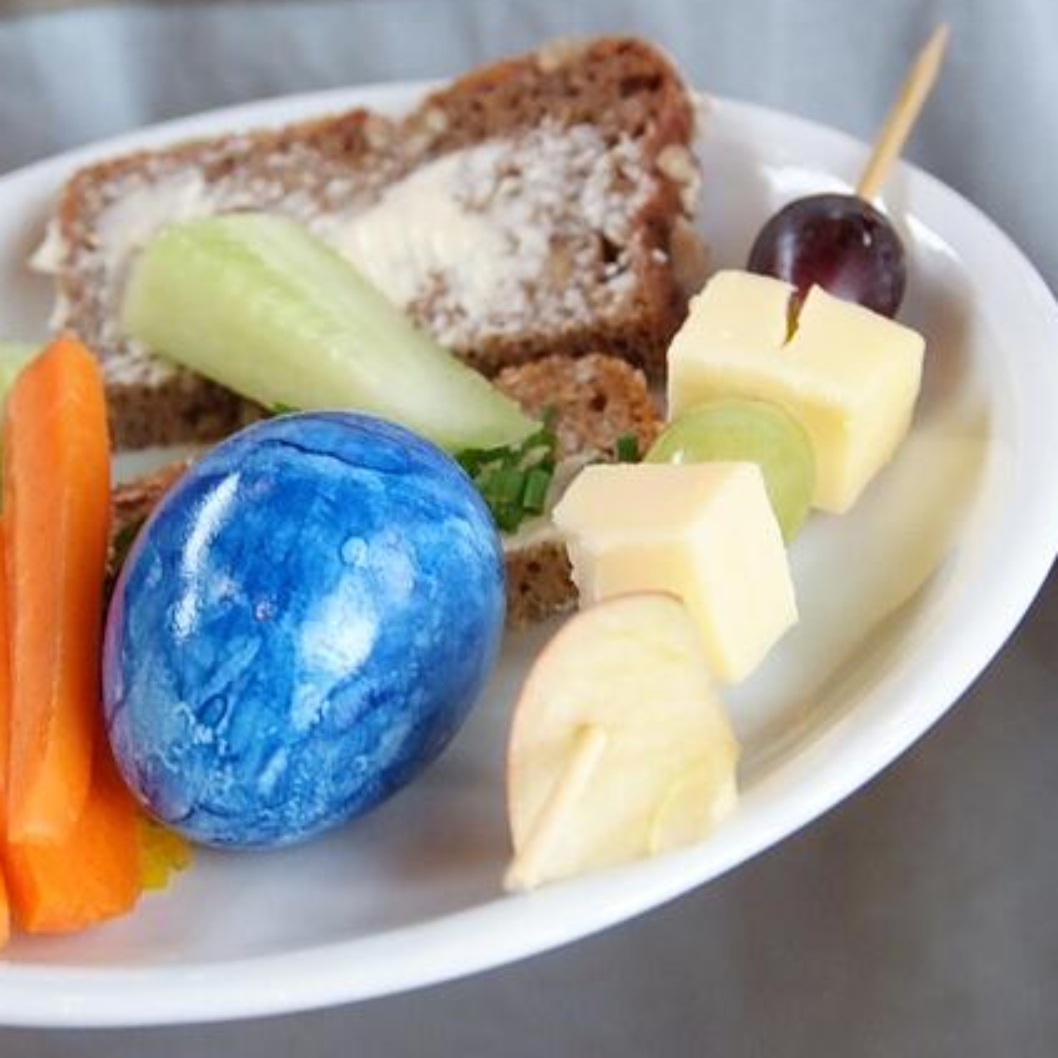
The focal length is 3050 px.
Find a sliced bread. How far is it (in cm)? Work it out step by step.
Location: (425, 223)
Opposite edges: (61, 283), (694, 173)
Span in the image = √((694 − 61)² + (283 − 173)²) = 642 px
Actual span ≈ 10.3 cm
Depth = focal length × actual span ÷ span in the image = 3050 × 10.3 ÷ 642 = 48.9 cm
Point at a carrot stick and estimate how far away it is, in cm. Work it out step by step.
Location: (53, 582)
Opposite edges: (48, 842), (63, 338)
Span in the image = √((63 − 48)² + (842 − 338)²) = 504 px
Actual span ≈ 6.7 cm
Depth = focal length × actual span ÷ span in the image = 3050 × 6.7 ÷ 504 = 40.5 cm
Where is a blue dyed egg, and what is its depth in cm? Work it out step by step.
Location: (300, 627)
Opposite edges: (165, 822), (425, 442)
Span in the image = √((425 − 165)² + (822 − 442)²) = 460 px
Actual span ≈ 5.7 cm
Depth = focal length × actual span ÷ span in the image = 3050 × 5.7 ÷ 460 = 37.8 cm
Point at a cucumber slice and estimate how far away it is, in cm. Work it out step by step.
Location: (303, 330)
Opposite edges: (138, 260), (532, 430)
Span in the image = √((532 − 138)² + (430 − 260)²) = 429 px
Actual span ≈ 6.5 cm
Depth = focal length × actual span ÷ span in the image = 3050 × 6.5 ÷ 429 = 46.2 cm
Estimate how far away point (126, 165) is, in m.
0.503
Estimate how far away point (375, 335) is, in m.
0.456
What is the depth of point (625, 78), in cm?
48.9
